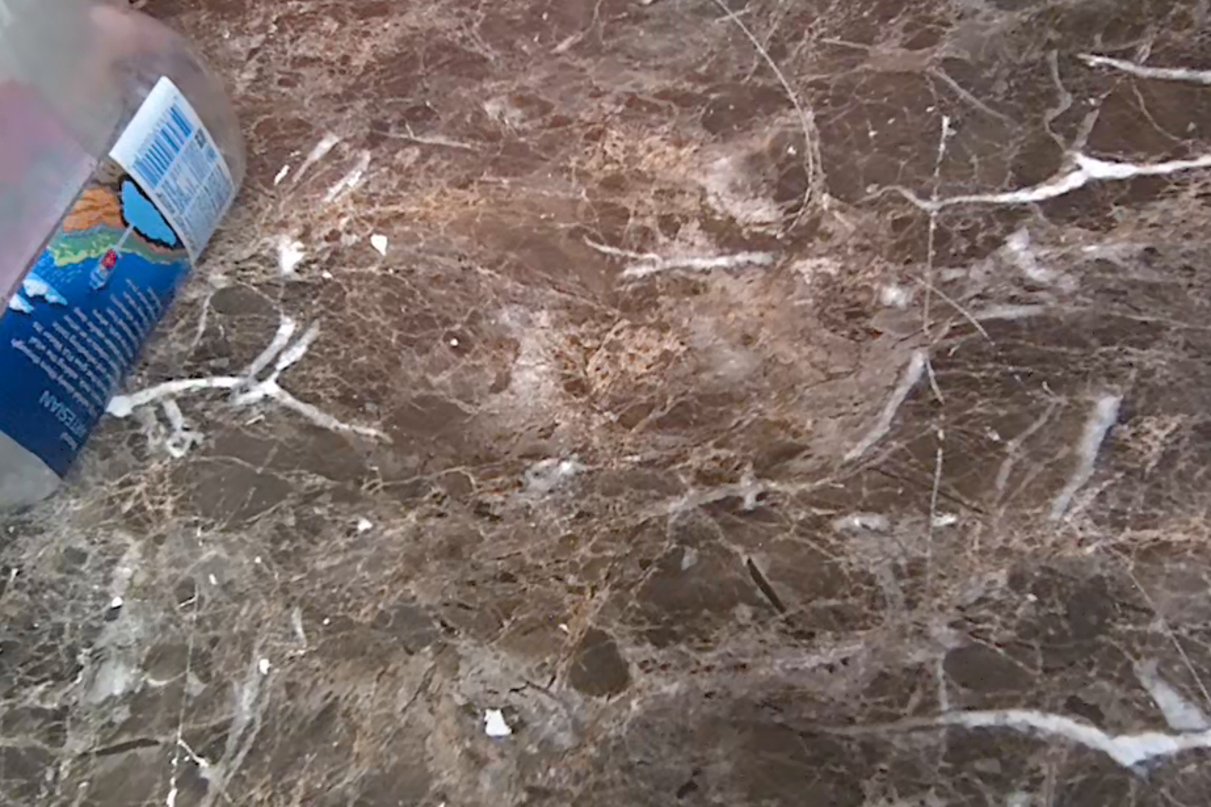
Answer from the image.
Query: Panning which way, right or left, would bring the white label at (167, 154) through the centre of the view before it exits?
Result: left
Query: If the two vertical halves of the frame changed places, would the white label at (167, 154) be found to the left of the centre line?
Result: no
